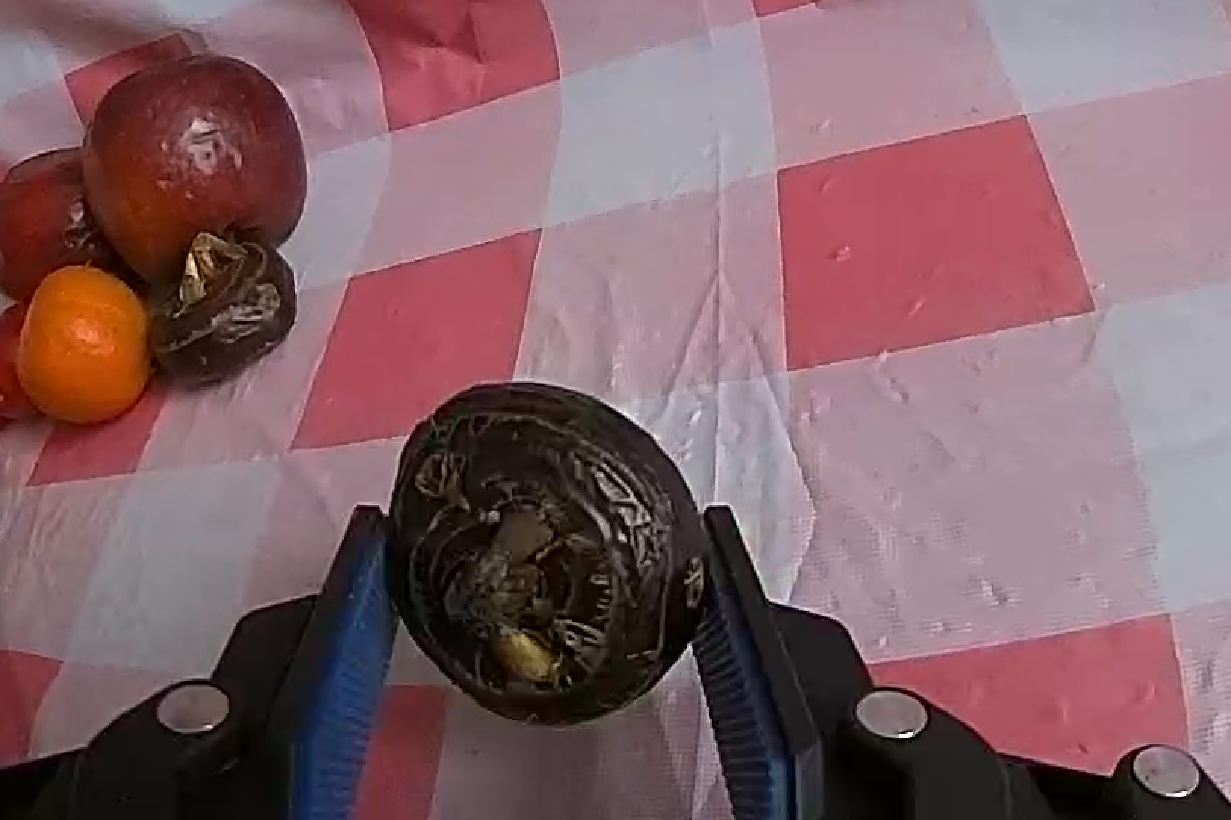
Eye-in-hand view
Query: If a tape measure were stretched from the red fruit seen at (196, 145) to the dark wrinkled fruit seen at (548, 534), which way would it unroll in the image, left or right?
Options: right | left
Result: right
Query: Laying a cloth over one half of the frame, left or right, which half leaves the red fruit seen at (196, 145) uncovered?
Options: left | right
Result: right
